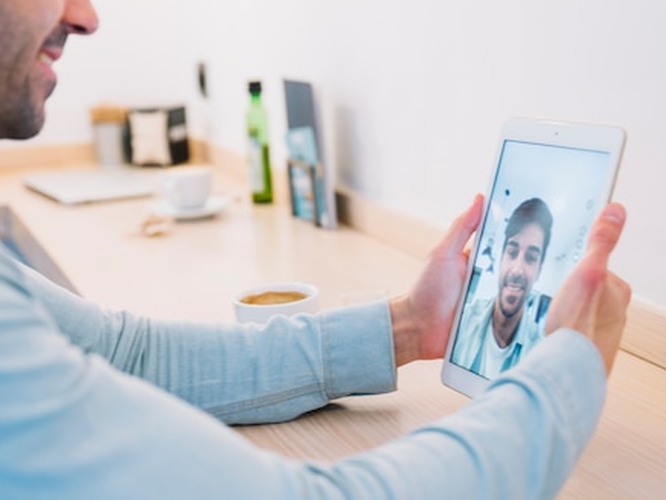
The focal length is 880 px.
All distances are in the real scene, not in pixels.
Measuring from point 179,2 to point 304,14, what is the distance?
84cm

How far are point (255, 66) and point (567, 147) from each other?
1.32 meters

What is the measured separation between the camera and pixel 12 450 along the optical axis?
489 mm

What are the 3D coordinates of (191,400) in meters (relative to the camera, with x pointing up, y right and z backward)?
(-0.15, -0.14, -0.88)

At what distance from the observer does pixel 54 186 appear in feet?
6.90

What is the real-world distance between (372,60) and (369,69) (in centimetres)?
2

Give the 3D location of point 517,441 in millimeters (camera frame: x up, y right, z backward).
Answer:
(-133, 128, -605)

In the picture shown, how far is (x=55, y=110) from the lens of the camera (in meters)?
2.48

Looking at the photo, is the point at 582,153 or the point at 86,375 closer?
the point at 86,375

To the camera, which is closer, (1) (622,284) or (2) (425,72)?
(1) (622,284)

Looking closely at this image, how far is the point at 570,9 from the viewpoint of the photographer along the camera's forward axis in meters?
1.06

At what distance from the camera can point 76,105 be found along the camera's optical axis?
8.24ft

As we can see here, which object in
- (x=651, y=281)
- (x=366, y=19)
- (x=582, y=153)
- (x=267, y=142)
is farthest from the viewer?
(x=267, y=142)

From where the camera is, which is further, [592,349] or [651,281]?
[651,281]

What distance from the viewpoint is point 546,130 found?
867mm

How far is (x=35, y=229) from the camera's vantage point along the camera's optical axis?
5.68ft

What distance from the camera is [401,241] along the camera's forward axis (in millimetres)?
1504

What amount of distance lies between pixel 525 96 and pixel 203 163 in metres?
1.40

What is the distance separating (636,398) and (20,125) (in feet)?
2.12

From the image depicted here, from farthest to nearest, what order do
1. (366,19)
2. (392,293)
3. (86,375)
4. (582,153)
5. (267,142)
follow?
1. (267,142)
2. (366,19)
3. (392,293)
4. (582,153)
5. (86,375)

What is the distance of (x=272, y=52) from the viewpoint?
1.95 m

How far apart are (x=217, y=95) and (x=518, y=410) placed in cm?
183

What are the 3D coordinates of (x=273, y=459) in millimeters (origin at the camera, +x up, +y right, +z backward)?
(-133, -38, -559)
